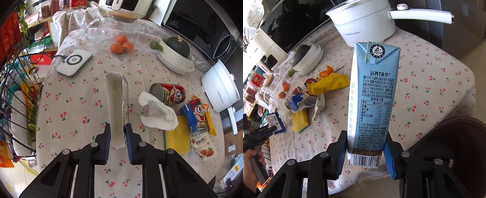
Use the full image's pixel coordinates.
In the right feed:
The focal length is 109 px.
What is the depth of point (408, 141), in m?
0.164
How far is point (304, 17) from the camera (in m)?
0.337
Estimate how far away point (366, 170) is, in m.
0.169
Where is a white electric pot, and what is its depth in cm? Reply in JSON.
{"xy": [364, 25], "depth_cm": 27.0}
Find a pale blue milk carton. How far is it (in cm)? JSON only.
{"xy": [373, 97], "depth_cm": 8.6}
